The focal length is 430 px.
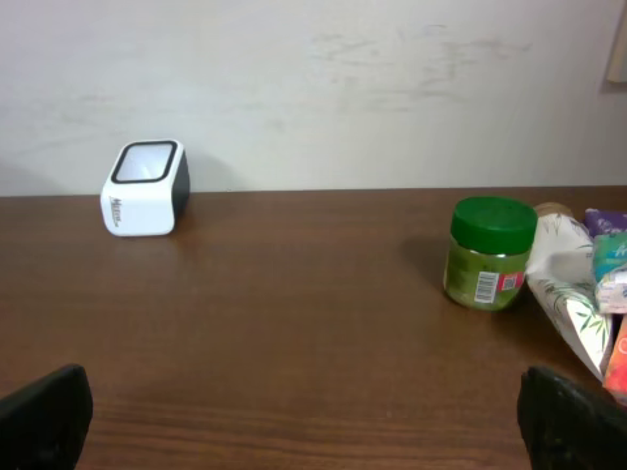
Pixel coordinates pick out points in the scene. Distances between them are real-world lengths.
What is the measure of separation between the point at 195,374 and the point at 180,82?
40.4 cm

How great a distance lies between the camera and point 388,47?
1.733 feet

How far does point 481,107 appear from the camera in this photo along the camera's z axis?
0.56 m

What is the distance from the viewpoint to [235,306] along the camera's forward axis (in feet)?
1.30

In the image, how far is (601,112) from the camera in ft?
1.81

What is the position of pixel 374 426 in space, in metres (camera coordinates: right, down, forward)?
(0.040, 0.126, 0.280)

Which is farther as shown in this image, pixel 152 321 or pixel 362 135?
pixel 362 135

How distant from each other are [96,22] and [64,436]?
0.59 m

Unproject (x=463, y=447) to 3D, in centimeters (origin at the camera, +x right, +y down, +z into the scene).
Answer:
(9.3, 13.2, 26.5)

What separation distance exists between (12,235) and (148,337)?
32.0cm

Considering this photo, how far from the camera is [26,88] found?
57.9 cm

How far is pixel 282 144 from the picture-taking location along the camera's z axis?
0.60 metres

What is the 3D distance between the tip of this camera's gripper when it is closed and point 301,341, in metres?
0.26

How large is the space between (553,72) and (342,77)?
26.0 cm

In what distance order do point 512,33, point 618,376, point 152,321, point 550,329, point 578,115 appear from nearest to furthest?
point 618,376, point 550,329, point 152,321, point 512,33, point 578,115

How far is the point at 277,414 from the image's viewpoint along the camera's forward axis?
0.952 feet

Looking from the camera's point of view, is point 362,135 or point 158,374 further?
point 362,135

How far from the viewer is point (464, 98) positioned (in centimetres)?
55.3

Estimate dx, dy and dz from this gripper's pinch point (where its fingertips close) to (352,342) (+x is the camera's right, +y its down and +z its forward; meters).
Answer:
(0.035, 0.054, 0.253)

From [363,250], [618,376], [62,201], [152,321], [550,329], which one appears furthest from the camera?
[62,201]

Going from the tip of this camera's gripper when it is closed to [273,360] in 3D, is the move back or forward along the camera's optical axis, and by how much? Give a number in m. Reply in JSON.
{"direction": "forward", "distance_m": 0.239}

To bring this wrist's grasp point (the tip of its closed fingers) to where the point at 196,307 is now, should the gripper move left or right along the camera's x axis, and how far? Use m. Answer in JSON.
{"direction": "left", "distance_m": 0.107}

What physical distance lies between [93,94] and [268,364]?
473 mm

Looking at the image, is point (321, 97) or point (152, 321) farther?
point (321, 97)

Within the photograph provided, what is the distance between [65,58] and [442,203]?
542mm

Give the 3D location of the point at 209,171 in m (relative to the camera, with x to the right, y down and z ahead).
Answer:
(-0.154, -0.094, 0.623)

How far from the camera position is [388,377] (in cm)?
31.4
